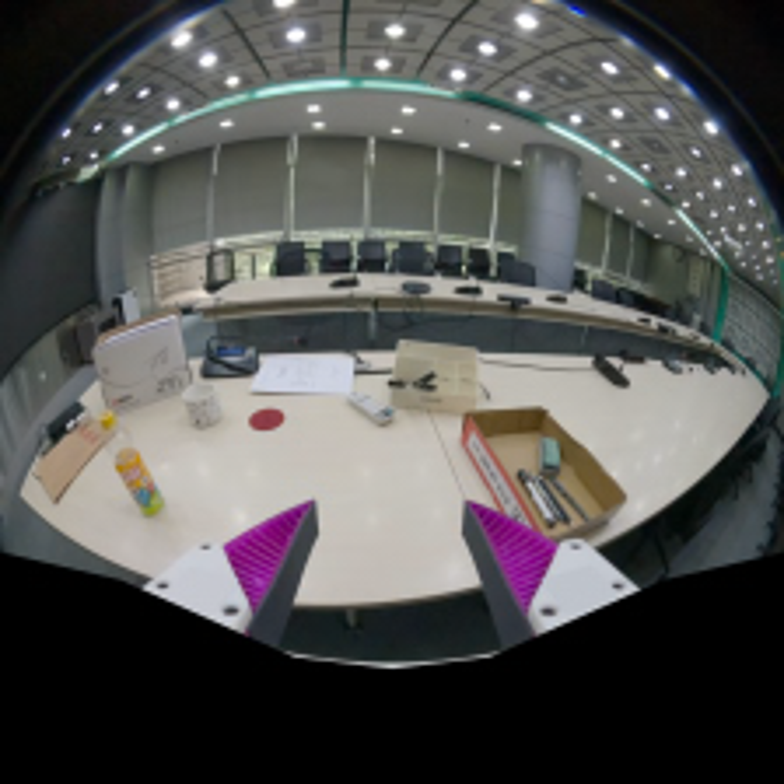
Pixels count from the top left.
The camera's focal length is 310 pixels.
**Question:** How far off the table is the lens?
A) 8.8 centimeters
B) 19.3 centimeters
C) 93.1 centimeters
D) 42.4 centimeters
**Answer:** D) 42.4 centimeters

